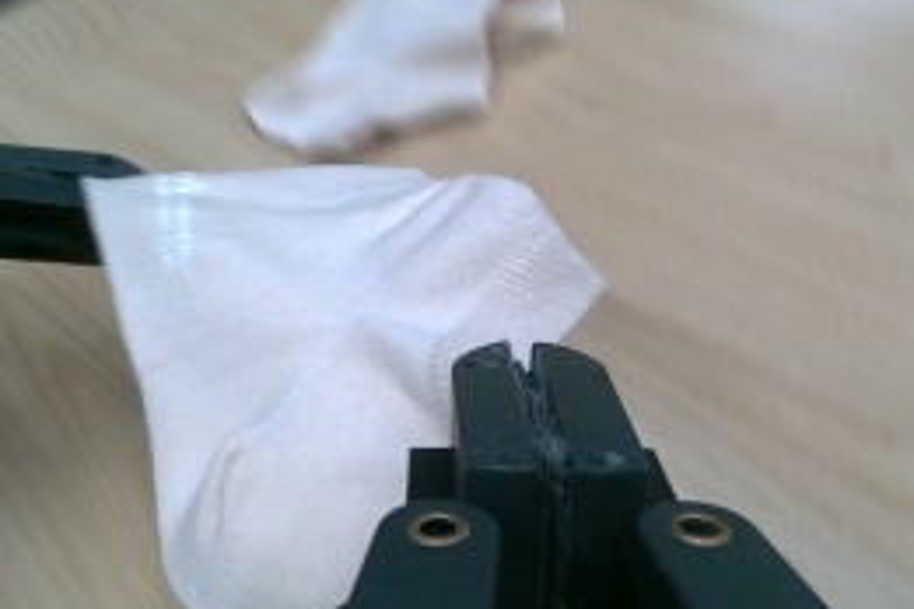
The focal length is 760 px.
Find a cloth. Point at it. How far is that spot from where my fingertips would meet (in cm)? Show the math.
Where the fingertips would meet: pixel (521, 411), depth ≈ 11.2 cm
Cloth: pixel (393, 71), depth ≈ 29.2 cm
Ahead = object depth - fingertip depth = 29.2 - 11.2 = 18.0 cm
Right of the fingertips ≈ -3.5 cm
Down from the fingertips ≈ -12.0 cm
Distance = √(ahead² + right² + down²) = √(18.0² + (-3.5)² + (-12.0)²) = 21.9 cm
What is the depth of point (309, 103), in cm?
30.0
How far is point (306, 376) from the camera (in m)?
0.125
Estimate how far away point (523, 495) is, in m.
0.076
